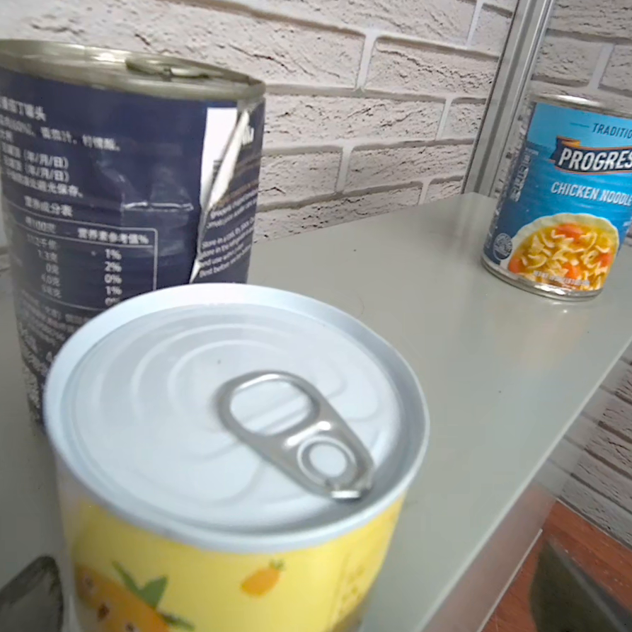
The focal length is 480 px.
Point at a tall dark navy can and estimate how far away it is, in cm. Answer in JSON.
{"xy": [129, 138], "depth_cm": 11.1}
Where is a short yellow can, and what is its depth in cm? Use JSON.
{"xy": [238, 421], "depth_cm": 9.0}
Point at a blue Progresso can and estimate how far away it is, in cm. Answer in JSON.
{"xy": [592, 150], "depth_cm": 28.3}
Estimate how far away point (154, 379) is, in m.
0.097
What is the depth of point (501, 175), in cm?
66.5
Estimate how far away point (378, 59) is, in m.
0.450
